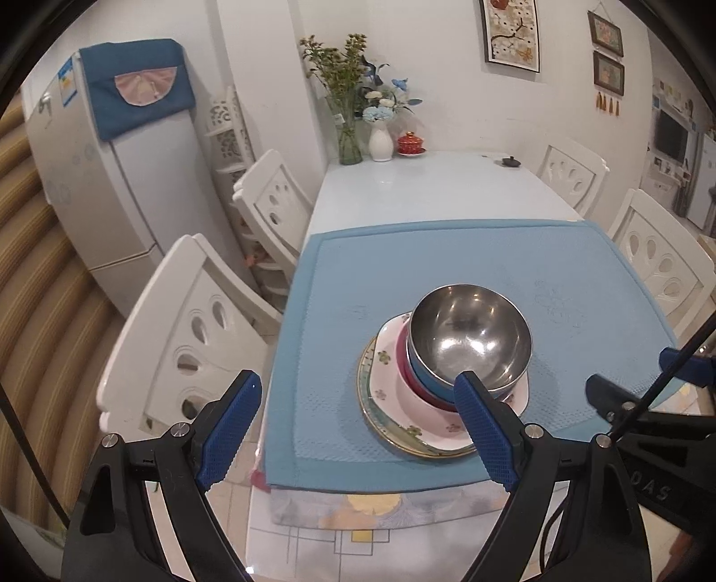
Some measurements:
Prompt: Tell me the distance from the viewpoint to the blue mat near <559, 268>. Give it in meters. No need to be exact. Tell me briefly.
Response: Maybe 0.42 metres.

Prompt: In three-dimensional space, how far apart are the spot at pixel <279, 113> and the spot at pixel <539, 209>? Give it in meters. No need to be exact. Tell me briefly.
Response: Around 0.83 metres, point to point.

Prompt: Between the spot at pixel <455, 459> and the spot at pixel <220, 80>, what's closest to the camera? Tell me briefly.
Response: Closer: the spot at pixel <455, 459>

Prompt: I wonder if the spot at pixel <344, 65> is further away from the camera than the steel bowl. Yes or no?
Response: yes

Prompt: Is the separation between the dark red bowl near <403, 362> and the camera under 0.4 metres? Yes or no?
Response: yes

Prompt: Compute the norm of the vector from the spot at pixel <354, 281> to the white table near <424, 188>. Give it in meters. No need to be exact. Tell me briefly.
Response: Close to 0.43 metres.

